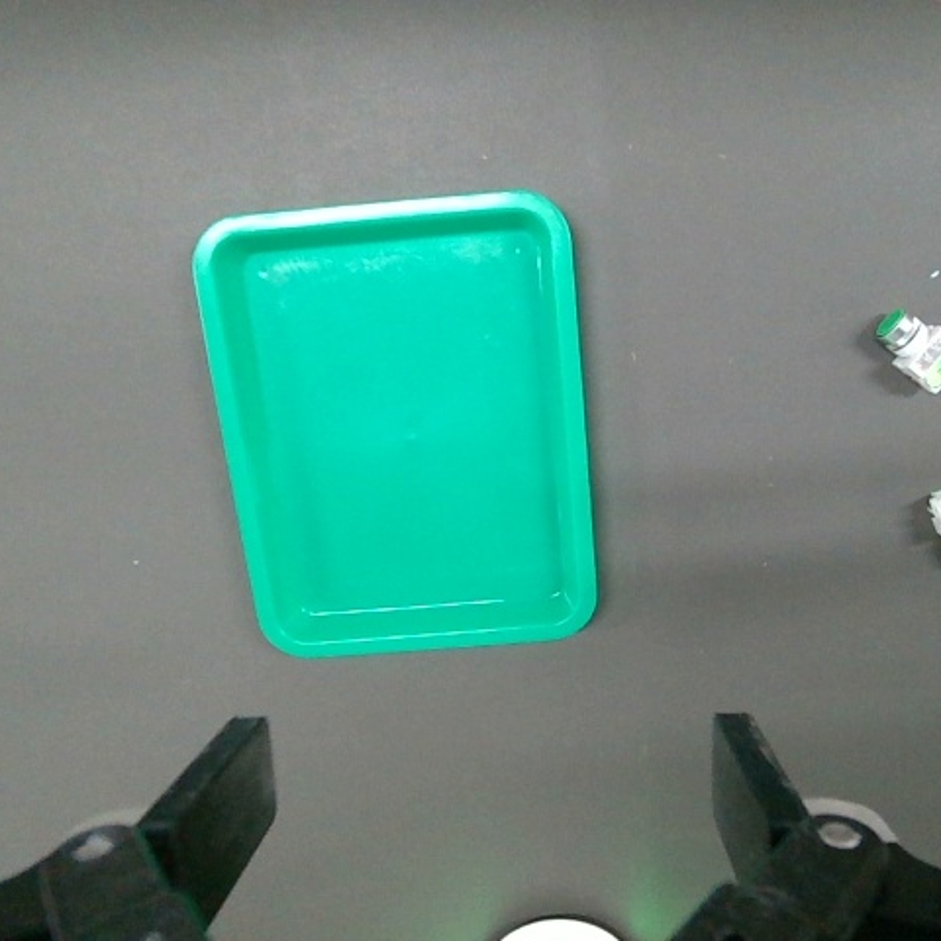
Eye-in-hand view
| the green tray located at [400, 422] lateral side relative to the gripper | Left. |
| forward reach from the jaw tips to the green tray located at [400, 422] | 16.6 inches. |
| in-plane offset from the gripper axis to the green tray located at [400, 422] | 3.9 inches to the left, then 2.7 inches up. |
